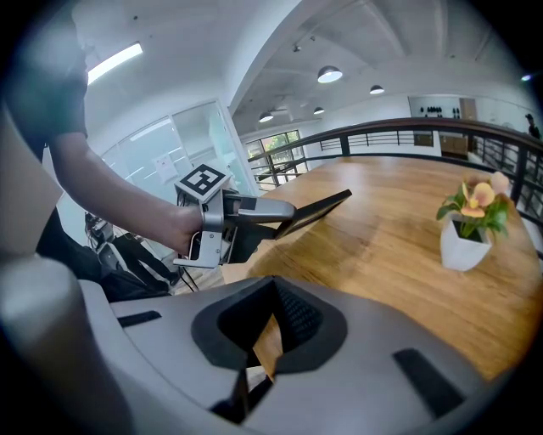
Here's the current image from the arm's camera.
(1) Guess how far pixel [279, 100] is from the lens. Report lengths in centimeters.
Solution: I'd estimate 380.2 centimeters.
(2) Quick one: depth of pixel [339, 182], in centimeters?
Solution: Depth: 48.4 centimeters.
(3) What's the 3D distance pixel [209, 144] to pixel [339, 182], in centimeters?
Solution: Somewhere around 336.8 centimeters.
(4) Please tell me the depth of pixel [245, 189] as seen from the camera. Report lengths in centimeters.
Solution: Maybe 297.3 centimeters.
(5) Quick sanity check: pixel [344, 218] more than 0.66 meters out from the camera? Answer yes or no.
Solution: No
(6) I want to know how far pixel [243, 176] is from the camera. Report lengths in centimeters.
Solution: Around 266.9 centimeters.
